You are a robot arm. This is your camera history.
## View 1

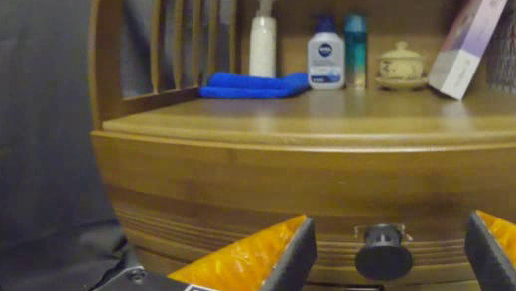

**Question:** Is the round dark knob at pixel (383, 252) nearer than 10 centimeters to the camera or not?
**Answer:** no

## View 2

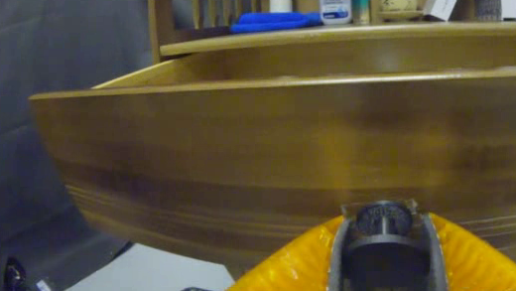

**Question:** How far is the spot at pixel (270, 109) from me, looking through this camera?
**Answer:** ~13.3 centimeters

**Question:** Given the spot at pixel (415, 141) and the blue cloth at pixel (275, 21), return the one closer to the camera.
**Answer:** the spot at pixel (415, 141)

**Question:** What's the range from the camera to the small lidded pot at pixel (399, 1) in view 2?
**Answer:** ~45.7 centimeters

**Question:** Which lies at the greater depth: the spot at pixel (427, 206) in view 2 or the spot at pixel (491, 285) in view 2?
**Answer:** the spot at pixel (427, 206) in view 2

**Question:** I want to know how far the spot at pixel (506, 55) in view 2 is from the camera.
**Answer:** ~23.9 centimeters

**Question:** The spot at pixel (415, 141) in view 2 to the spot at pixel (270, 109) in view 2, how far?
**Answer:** ~6.2 centimeters

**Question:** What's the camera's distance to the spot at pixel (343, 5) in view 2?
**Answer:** ~52.8 centimeters

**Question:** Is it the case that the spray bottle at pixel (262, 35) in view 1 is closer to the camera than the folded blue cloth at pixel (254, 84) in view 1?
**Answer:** no

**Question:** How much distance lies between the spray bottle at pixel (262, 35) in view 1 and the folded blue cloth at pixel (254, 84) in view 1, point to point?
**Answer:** ~13.3 centimeters

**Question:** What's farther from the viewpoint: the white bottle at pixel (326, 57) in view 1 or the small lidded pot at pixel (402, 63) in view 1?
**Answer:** the white bottle

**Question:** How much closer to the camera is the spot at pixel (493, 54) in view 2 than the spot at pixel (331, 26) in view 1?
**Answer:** 23.1 centimeters

